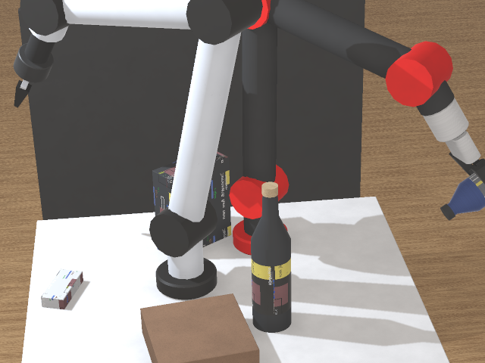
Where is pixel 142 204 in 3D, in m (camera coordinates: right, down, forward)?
(-0.252, 0.058, 2.916)

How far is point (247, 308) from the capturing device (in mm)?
2303

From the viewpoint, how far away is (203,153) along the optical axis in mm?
2185

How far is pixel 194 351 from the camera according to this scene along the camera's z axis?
2.084 metres

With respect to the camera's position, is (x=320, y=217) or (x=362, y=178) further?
(x=362, y=178)

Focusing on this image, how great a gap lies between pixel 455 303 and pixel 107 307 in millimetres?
1477

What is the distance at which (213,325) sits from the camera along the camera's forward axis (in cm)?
215.5

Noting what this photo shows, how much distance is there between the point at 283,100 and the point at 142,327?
82.9 cm

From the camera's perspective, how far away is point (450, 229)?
387.6 cm

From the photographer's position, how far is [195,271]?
2.342m

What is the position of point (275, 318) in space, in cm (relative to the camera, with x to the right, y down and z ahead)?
(6.3, 26.4, 221.3)

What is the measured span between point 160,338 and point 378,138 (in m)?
2.537

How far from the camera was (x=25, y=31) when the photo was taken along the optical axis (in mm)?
2677

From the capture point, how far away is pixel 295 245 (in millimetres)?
2520

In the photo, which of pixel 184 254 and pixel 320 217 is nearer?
pixel 184 254

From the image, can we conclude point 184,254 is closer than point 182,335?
No

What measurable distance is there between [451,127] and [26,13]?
2.732 ft
